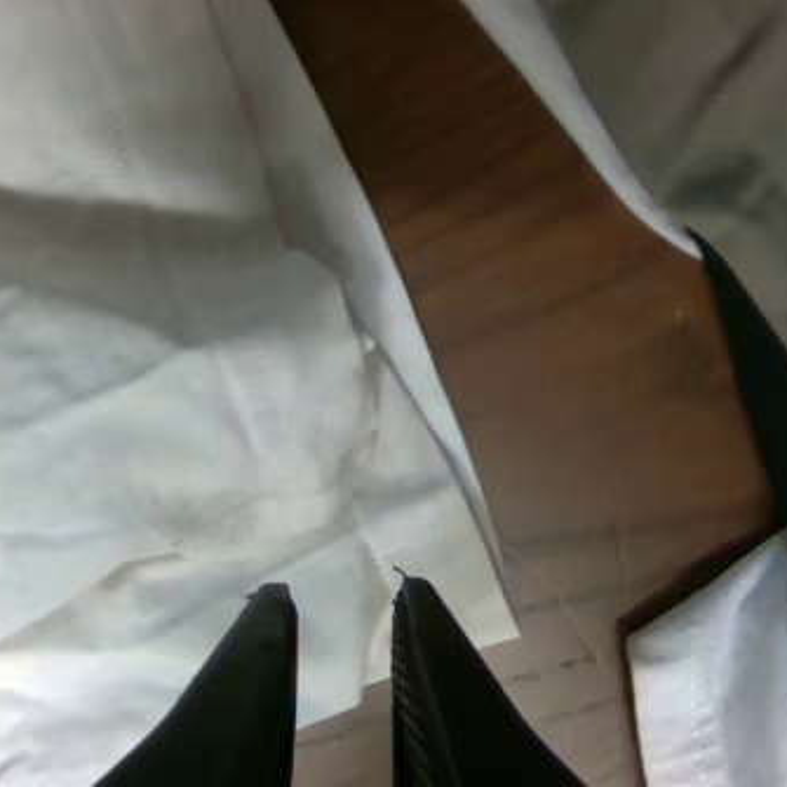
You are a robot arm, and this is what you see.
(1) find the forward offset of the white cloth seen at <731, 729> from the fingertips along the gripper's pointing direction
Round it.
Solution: 0.06 m.
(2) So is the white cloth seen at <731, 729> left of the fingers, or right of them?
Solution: Right.
